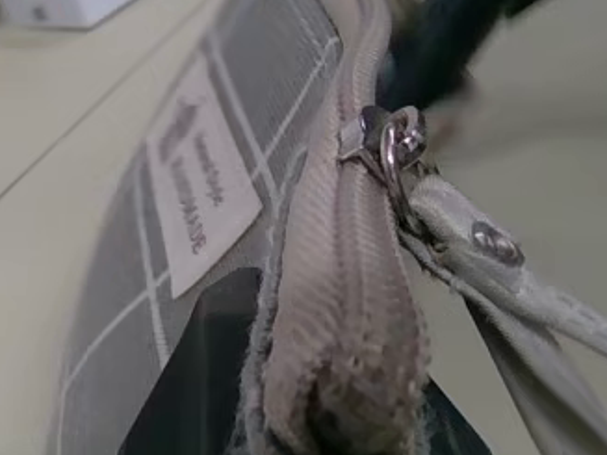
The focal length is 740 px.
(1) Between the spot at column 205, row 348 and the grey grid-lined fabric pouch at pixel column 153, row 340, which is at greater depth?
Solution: the grey grid-lined fabric pouch at pixel column 153, row 340
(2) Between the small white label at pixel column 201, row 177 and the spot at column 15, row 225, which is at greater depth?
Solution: the spot at column 15, row 225
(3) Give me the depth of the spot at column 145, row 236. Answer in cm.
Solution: approximately 15.3cm
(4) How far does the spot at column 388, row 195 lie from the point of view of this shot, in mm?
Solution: approximately 80mm
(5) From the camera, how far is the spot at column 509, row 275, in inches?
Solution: approximately 3.4in
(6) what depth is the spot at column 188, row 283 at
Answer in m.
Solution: approximately 0.129m
